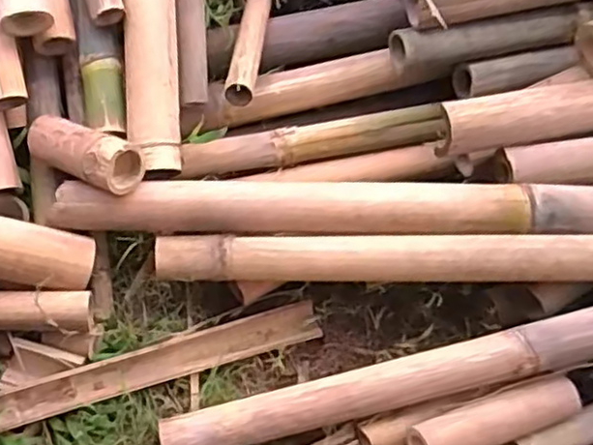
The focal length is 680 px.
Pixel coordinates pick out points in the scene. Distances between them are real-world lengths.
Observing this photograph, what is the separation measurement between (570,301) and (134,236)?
53.2 centimetres

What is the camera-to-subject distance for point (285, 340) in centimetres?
87.9

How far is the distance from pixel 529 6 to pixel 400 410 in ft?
1.748

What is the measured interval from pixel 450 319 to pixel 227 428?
346mm

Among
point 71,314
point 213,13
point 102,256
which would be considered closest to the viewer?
point 71,314

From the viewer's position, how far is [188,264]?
0.817m

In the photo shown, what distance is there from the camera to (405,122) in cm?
97.1

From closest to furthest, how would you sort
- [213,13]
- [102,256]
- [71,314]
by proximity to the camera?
[71,314] < [102,256] < [213,13]

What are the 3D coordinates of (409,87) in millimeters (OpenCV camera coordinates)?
(156, -193, 1016)

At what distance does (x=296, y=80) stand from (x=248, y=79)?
0.400 ft

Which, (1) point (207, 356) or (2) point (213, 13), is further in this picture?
(2) point (213, 13)

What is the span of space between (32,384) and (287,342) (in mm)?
320

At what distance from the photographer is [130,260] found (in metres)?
0.869

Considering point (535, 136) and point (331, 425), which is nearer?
point (331, 425)

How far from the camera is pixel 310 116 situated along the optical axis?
98.3 centimetres

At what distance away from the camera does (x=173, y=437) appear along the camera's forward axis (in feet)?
2.545

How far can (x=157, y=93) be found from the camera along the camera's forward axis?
838mm

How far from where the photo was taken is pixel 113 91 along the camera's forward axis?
0.859m

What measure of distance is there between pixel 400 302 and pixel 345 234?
14.5cm

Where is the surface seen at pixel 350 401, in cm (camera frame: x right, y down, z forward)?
(5.8, 20.2, 79.0)

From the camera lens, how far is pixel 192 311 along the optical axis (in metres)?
0.880

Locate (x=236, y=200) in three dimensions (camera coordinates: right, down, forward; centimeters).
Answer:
(-7.4, -2.6, 82.6)

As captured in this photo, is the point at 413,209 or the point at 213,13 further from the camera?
the point at 213,13
